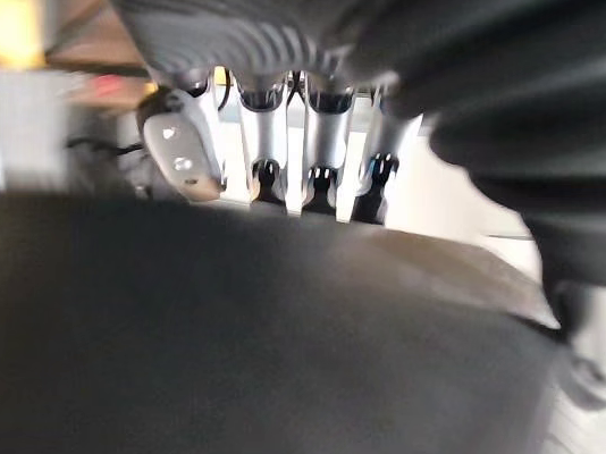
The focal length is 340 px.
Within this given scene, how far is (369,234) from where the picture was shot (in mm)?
76

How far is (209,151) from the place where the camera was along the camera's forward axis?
0.119 metres

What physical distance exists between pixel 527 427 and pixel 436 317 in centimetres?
1.9

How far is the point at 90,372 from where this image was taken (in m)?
0.081

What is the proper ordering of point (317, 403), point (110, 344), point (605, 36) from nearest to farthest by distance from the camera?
point (605, 36)
point (317, 403)
point (110, 344)

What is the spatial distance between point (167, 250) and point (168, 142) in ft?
0.200

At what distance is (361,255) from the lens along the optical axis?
70 mm

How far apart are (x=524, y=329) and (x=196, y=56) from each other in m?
0.078

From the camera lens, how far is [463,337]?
5.9cm

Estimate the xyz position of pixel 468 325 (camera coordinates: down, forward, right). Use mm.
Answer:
(17, 61, 29)

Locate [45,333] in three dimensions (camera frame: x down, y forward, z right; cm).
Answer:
(2.7, 8.6, -6.6)

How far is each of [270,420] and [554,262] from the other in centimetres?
5.9

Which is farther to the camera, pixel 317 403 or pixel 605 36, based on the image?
pixel 317 403

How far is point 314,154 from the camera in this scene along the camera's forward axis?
14.1 cm

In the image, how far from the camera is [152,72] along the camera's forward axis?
8.8 cm

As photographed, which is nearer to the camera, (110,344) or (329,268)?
(329,268)

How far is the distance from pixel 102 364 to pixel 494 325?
0.088m

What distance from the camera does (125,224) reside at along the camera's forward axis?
0.211ft

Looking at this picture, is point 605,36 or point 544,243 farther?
point 544,243

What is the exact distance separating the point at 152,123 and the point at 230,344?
8.1 centimetres

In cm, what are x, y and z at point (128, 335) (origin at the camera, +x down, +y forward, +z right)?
(2.9, 9.1, -4.7)

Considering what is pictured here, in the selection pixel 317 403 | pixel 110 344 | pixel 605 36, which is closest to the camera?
pixel 605 36

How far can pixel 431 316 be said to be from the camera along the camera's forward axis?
2.43 inches
